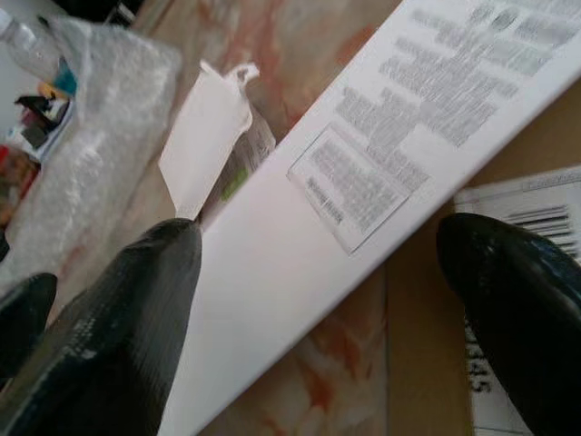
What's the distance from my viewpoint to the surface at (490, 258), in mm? The depth is 76 millimeters.
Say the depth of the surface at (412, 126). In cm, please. Its depth is about 9.2 centimeters.
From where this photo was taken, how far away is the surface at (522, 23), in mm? Roughly 83 millimeters.
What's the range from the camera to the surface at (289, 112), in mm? It's roughly 204 millimeters from the lens.
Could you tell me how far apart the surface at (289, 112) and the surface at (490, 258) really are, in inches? Around 5.9 inches.
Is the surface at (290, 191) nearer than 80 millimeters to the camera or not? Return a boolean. False
